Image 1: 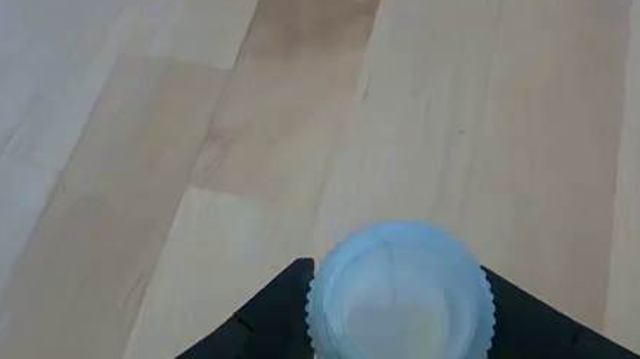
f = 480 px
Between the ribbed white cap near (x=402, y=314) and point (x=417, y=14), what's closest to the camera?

That's the ribbed white cap near (x=402, y=314).

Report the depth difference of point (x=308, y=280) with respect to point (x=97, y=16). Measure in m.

-0.116 m.

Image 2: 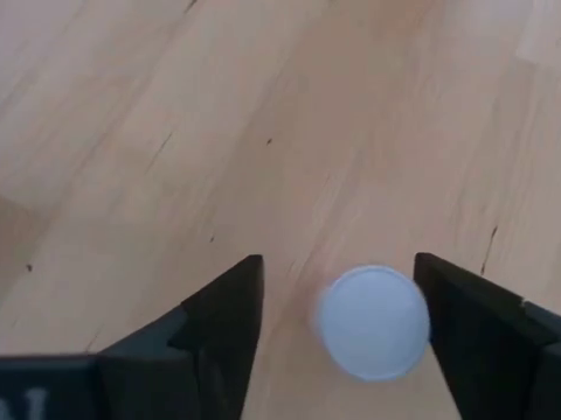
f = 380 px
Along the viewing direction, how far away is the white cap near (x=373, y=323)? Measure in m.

Estimated at 0.086 m.

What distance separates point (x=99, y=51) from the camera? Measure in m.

0.173 m.

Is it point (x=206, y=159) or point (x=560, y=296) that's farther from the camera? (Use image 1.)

The farther one is point (x=206, y=159).

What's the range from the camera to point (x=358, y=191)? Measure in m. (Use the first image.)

Maybe 0.161 m.

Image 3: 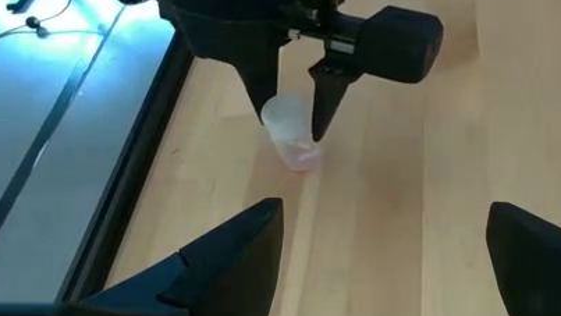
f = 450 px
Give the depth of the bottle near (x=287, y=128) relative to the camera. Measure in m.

Looks like 0.338 m.

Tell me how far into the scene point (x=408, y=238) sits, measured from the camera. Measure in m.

About 0.309 m from the camera.

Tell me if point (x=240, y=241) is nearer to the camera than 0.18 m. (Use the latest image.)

Yes

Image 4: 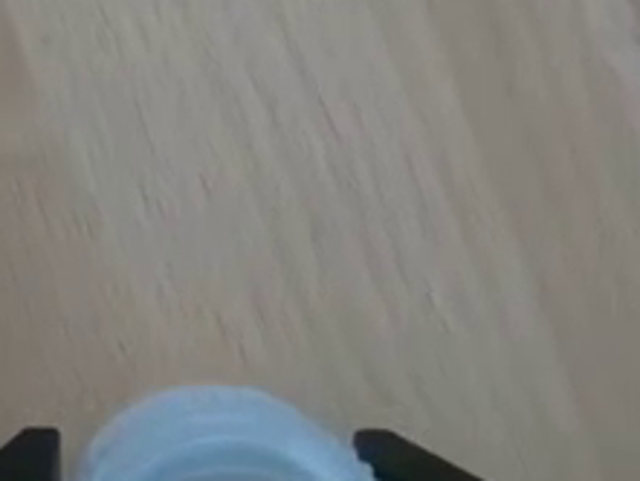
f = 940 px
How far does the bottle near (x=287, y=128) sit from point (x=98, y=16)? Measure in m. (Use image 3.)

Looks like 2.336 m.

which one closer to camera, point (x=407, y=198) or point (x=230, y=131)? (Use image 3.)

Looks like point (x=407, y=198).

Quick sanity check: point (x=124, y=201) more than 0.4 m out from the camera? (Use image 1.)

No

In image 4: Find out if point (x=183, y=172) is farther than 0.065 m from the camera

Yes

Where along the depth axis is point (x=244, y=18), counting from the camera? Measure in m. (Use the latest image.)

0.153 m, roughly.

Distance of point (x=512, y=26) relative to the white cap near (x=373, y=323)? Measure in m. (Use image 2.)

Looks like 0.174 m.

